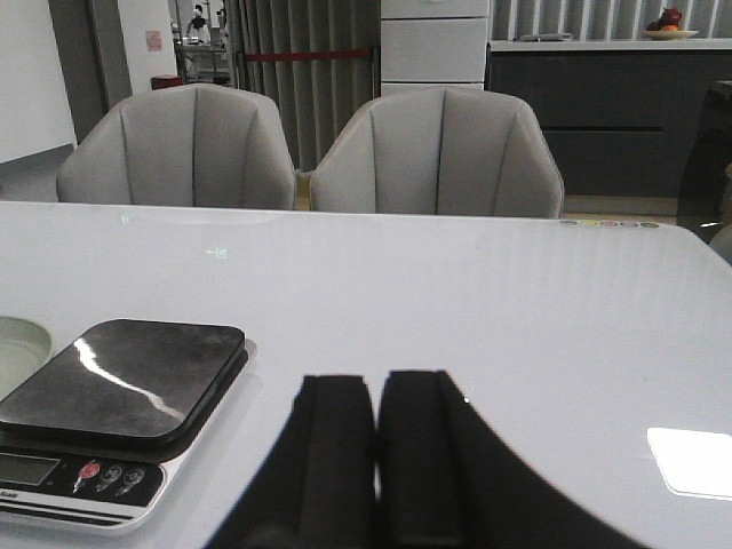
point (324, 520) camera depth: 8.1 cm.
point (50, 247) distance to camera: 78.0 cm.
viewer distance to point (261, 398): 44.6 cm.
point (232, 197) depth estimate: 120.5 cm.
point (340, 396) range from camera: 11.5 cm.
